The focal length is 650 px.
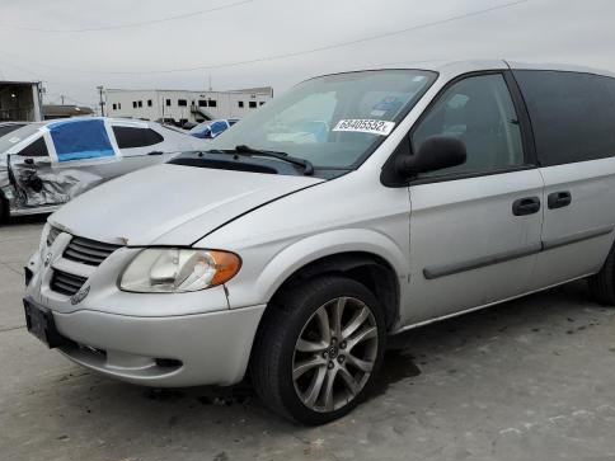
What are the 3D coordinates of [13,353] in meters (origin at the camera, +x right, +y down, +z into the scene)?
(-1.82, 0.77, 4.11)

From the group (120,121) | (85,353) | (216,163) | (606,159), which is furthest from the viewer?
(120,121)

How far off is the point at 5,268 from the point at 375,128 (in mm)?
4756

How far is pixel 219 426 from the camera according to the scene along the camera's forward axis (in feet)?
10.0

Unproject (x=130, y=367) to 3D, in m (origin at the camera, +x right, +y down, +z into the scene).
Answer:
(-0.74, 0.57, 2.74)

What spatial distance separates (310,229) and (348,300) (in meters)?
0.40

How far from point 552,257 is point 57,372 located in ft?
9.80

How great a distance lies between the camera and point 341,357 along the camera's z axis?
300 cm

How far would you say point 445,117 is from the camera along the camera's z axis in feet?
11.2

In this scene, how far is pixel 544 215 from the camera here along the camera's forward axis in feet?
12.3

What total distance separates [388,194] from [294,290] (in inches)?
26.3

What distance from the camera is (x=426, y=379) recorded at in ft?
11.4

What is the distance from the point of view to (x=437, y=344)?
3.99 m

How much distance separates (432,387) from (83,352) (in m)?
1.74

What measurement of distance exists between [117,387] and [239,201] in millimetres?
1384

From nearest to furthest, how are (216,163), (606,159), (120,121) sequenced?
(216,163)
(606,159)
(120,121)

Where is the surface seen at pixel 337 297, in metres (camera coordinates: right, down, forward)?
(0.14, 0.30, 2.90)

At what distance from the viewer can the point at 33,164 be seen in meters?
8.92

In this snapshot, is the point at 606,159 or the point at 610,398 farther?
the point at 606,159

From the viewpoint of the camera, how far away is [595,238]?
4.16 m

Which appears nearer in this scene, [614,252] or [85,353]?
[85,353]

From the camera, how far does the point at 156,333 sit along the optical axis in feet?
8.53

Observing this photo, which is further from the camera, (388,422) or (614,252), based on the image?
(614,252)
